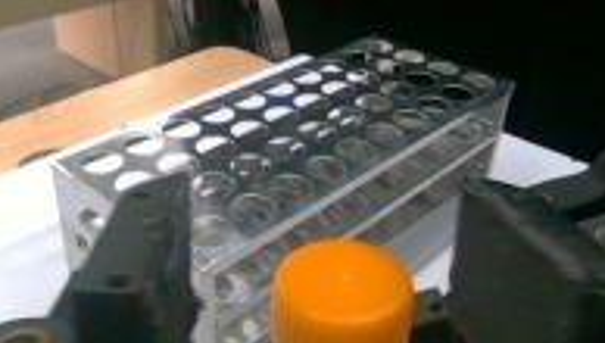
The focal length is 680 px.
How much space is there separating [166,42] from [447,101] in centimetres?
166.6

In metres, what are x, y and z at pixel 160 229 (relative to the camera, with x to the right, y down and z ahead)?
(-0.018, 0.007, 0.085)

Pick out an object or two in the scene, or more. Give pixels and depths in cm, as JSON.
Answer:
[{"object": "orange cap", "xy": [344, 310], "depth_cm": 9.4}]

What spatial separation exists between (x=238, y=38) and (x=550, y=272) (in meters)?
1.582

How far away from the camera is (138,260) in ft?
0.252

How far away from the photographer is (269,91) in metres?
0.375

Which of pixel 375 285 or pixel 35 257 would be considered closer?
pixel 375 285

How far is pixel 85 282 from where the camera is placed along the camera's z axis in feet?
0.236

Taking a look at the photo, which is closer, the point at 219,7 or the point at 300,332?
the point at 300,332

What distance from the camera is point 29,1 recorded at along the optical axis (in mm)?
1588

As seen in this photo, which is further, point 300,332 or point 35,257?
point 35,257

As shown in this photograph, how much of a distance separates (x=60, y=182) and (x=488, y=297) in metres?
0.240

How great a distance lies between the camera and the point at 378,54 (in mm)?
428

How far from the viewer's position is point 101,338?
0.071m

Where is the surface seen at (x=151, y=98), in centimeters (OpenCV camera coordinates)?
(-12.7, -6.1, 56.4)

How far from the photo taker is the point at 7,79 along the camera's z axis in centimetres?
214.2

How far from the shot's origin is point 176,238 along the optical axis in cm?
8.9

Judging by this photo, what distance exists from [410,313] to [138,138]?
0.244 metres
